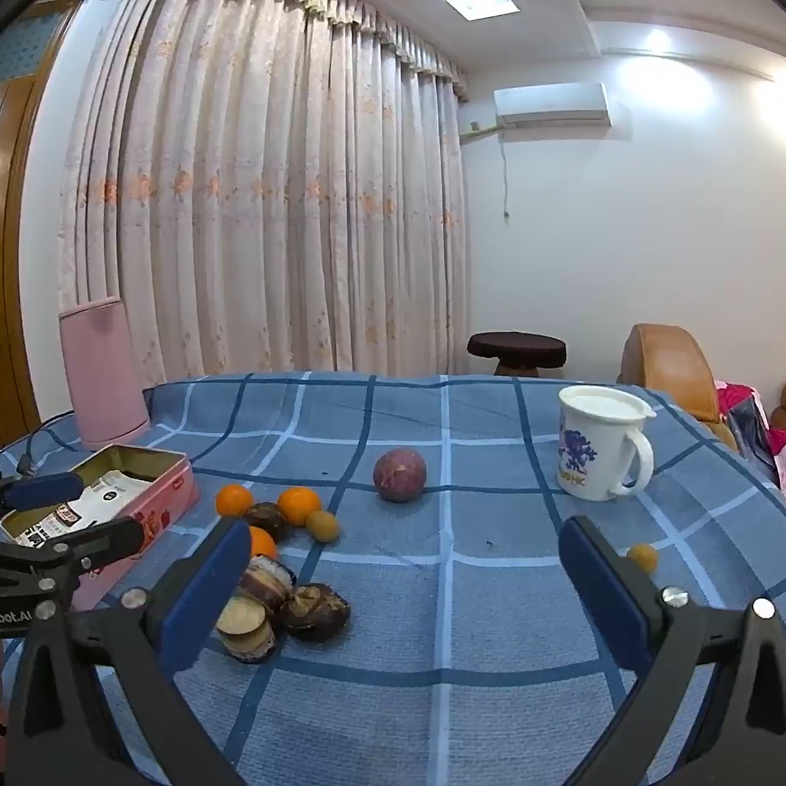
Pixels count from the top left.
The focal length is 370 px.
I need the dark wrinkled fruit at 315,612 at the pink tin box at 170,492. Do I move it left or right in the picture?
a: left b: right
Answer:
a: left
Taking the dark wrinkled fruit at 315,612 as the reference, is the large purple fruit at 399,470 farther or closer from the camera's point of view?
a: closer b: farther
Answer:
b: farther
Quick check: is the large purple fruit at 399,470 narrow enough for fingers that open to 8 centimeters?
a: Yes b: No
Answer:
a: Yes
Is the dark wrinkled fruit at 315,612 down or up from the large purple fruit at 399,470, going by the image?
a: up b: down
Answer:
b: down
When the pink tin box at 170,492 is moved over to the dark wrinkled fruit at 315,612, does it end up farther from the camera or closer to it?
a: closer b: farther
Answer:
a: closer
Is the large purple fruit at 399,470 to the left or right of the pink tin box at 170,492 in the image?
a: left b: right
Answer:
b: right
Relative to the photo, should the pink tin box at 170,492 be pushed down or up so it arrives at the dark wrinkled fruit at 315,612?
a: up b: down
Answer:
b: down
